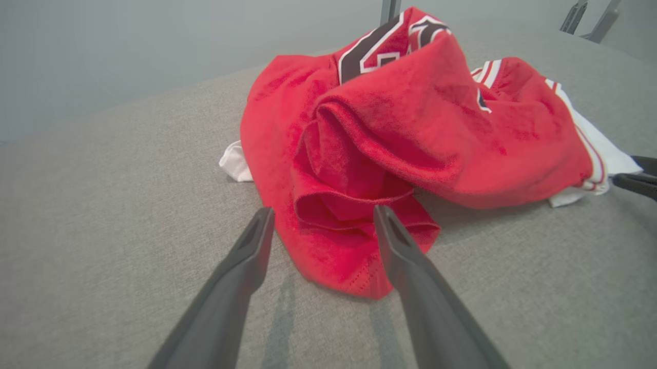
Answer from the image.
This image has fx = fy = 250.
[INFO] the spot at (510, 199)/the spot at (51, 188) farther from lens: The spot at (51, 188).
[INFO] viewer distance to the spot at (525, 296): 139 millimeters.
[INFO] closer: the spot at (107, 114) or the spot at (176, 291): The spot at (176, 291).
